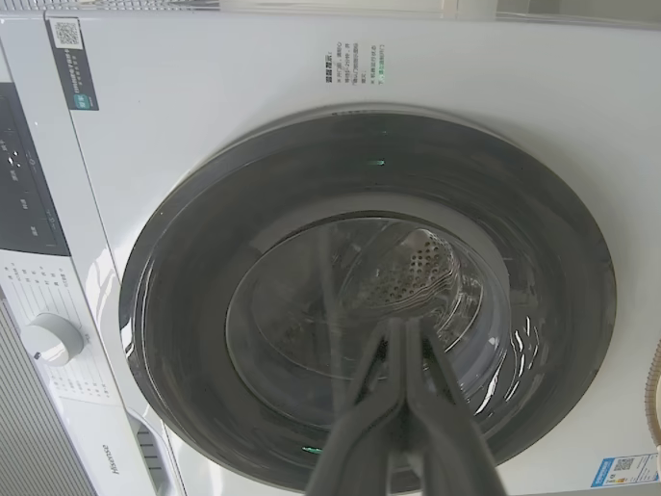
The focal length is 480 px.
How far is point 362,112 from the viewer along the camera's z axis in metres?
0.355

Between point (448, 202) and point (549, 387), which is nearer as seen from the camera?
point (448, 202)

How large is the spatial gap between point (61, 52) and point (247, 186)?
16.6 centimetres

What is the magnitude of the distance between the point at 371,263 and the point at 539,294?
17.3 cm

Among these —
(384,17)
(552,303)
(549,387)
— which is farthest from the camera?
(549,387)

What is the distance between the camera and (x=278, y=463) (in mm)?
561

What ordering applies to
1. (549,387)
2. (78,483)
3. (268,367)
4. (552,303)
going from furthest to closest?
(78,483), (268,367), (549,387), (552,303)

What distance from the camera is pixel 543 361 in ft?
1.563

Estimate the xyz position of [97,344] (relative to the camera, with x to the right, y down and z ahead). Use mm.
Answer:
(-240, 100, 515)

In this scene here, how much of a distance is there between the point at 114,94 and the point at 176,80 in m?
0.049

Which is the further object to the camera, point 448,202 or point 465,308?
point 465,308

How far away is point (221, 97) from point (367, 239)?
0.597 ft

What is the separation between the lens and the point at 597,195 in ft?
1.391

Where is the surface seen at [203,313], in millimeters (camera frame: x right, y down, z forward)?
(-120, 62, 464)

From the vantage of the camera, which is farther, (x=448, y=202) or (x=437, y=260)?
(x=437, y=260)

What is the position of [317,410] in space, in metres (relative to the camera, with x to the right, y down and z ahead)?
(-0.018, 0.198, 0.575)

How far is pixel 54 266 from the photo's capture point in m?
0.476

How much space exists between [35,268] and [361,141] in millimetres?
336

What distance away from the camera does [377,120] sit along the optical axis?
0.354 m

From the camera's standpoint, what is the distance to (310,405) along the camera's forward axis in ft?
1.886

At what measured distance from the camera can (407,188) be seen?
15.39 inches

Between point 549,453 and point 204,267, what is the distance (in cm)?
49.6

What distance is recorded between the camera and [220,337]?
1.604 ft
